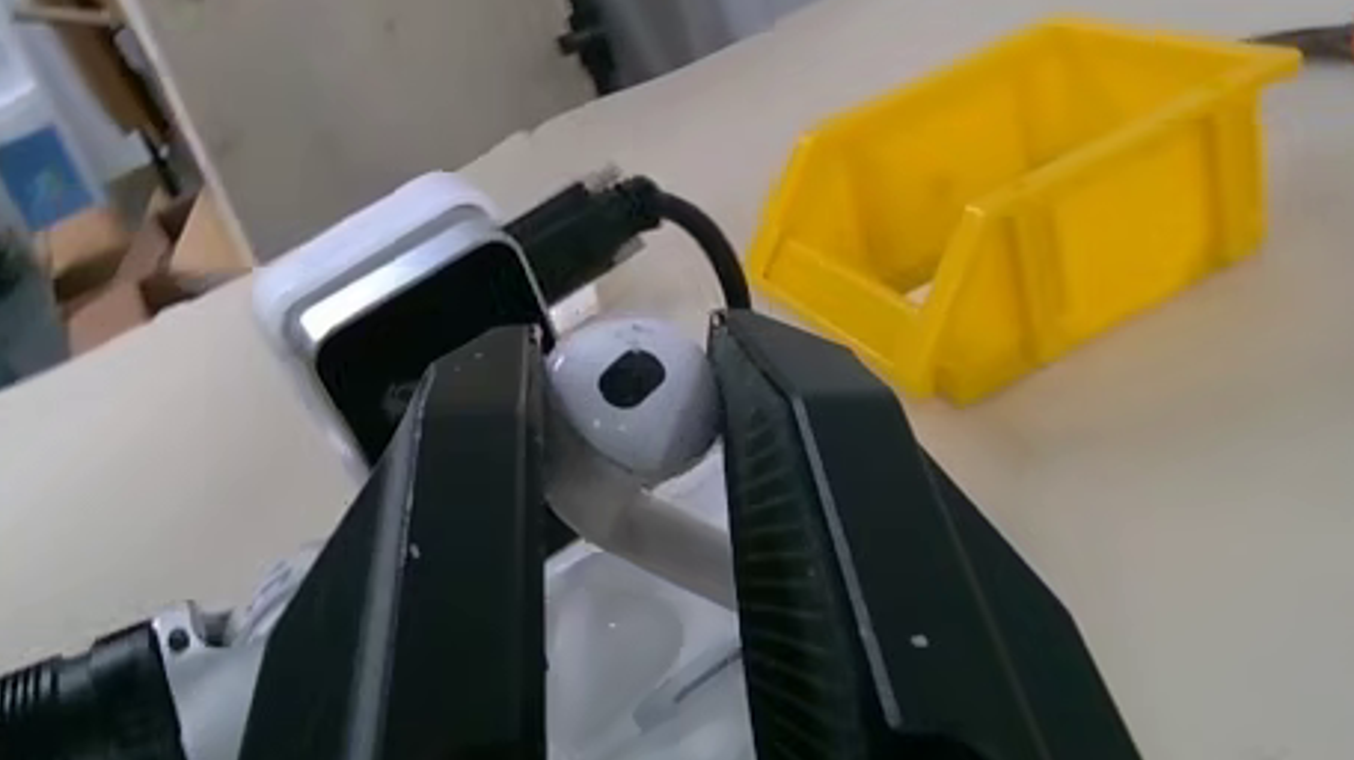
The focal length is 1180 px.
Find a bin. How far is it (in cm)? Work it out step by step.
Pixel: (978, 221)
Opposite edges: (804, 313), (1287, 51)
Size in pixels = sqrt((1287 - 804)^2 + (313 - 51)^2) = 549 px
Actual size ≈ 18.5 cm
Depth = focal length * actual size / size in pixels = 1180 * 18.5 / 549 = 39.8 cm
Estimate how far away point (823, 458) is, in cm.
7.3
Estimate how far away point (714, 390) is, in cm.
10.0
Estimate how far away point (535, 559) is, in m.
0.067
